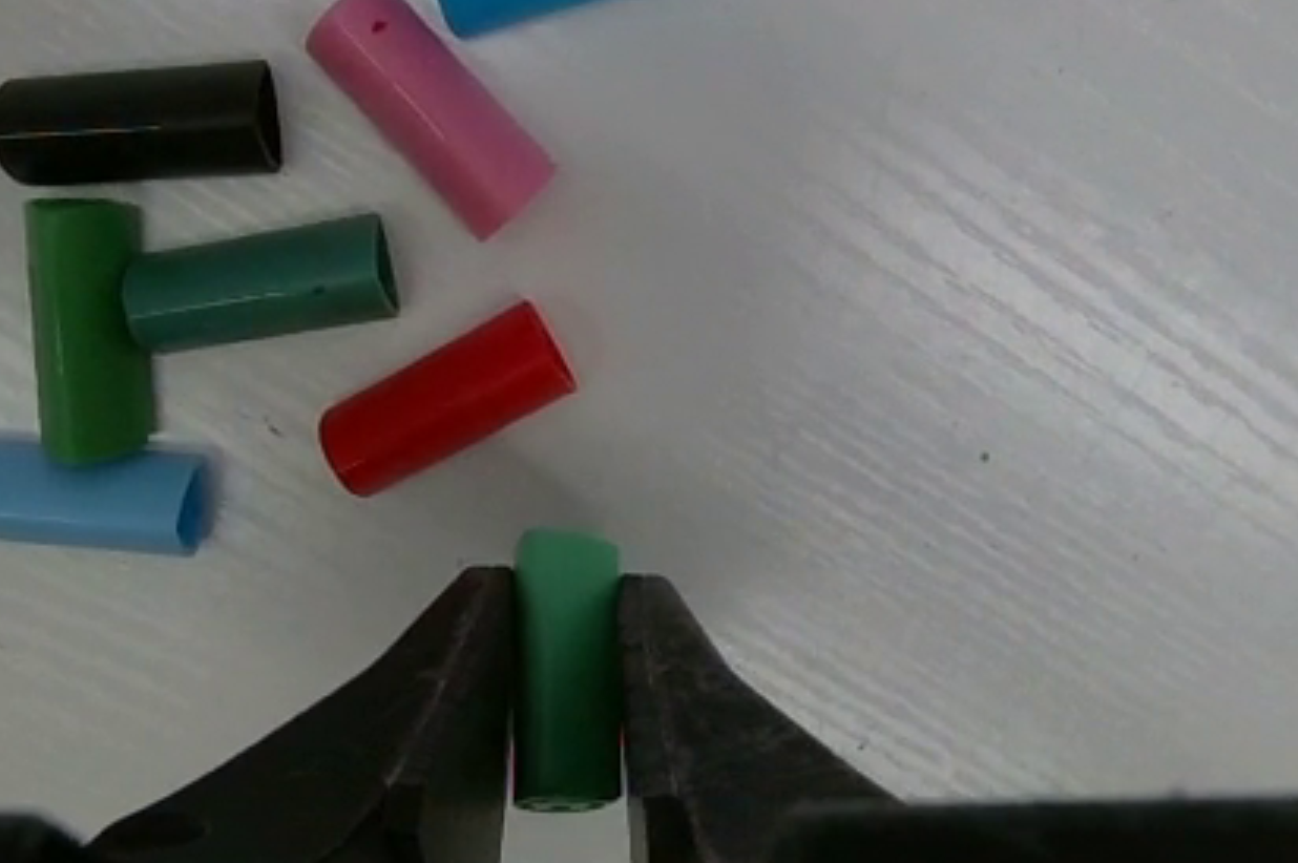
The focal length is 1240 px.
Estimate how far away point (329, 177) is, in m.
0.15
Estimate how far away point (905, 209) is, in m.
0.15
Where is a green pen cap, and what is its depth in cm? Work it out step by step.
Location: (565, 669)
Endpoints: (567, 530), (571, 810)
Span in the image = sqrt((571 - 567)**2 + (810 - 530)**2) = 280 px
Physical span ~ 3.0 cm
Distance = focal length * physical span / span in the image = 1240 * 3.0 / 280 = 13.3 cm
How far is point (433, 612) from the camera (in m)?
0.13
